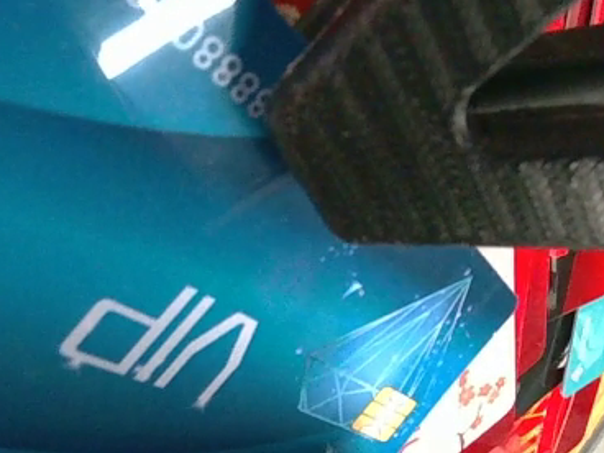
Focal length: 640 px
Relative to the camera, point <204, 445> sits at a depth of 3.0 inches.
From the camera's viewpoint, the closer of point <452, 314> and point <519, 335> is point <452, 314>.
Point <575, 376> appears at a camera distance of 6.0 inches.
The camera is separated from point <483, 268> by 3.7 inches.
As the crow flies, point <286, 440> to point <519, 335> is 2.4 inches.
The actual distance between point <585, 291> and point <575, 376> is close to 1.1 inches.
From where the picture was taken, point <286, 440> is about 3.3 inches away.
